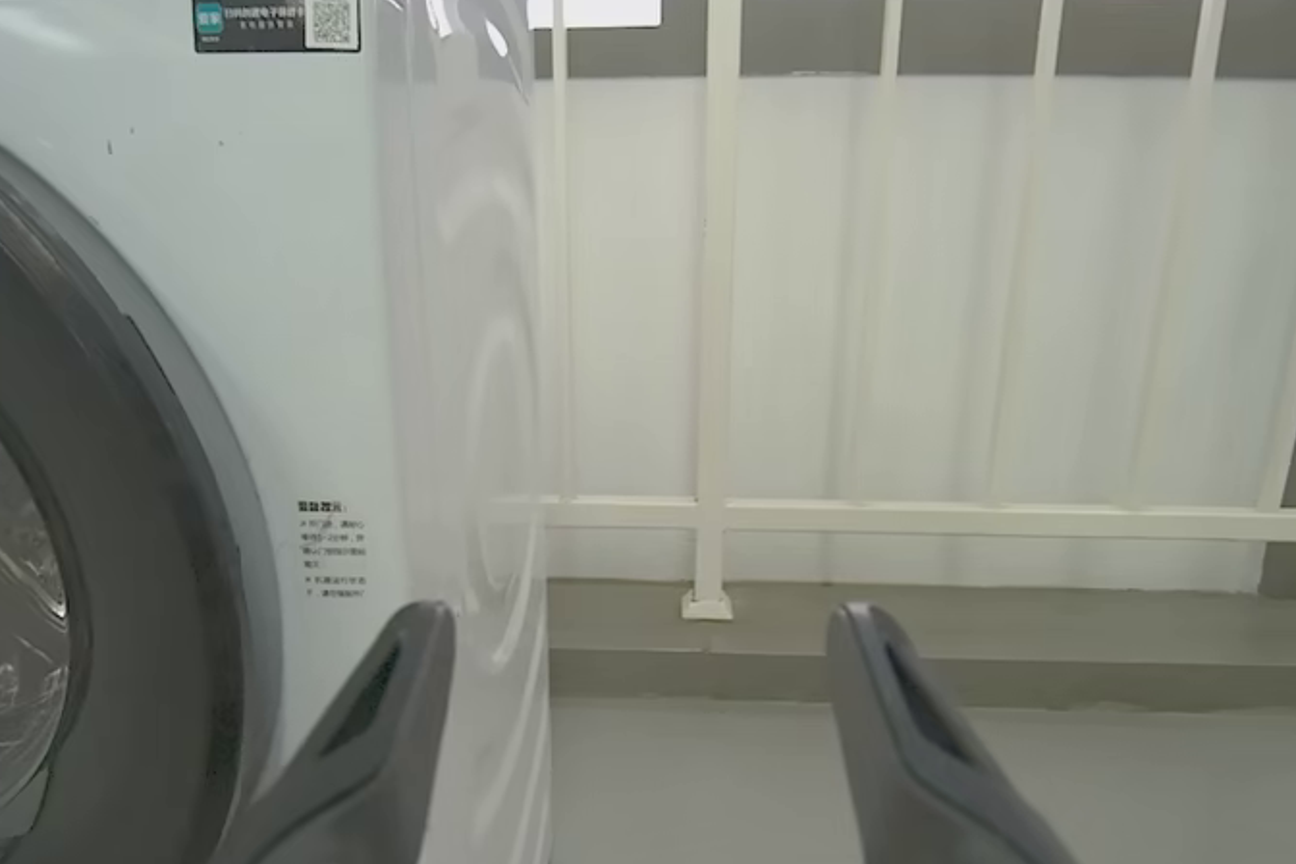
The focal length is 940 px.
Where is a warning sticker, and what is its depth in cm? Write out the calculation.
Position in the image: (332, 539)
Edges: (332, 500), (332, 598)
Size in the image = 598 - 500 = 98 px
Physical size: about 4.6 cm
Distance from the camera = focal length * physical size / size in the image = 940 * 4.6 / 98 = 44.1 cm
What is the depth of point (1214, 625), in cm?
129.0
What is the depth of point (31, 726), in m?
0.491
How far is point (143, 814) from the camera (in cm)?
41.7
